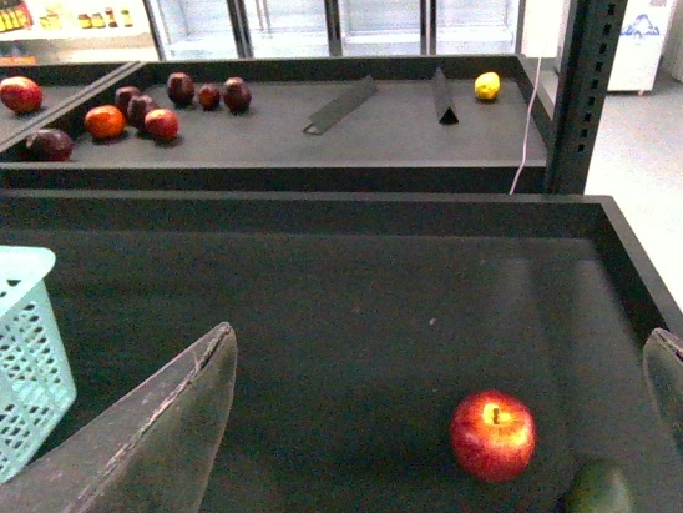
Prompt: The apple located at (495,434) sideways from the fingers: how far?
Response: For the apple located at (495,434): 8.2cm to the right.

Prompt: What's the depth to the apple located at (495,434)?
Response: Maybe 46.6cm.

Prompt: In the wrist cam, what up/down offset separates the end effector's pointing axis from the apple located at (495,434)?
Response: Target offset 32.8cm down.

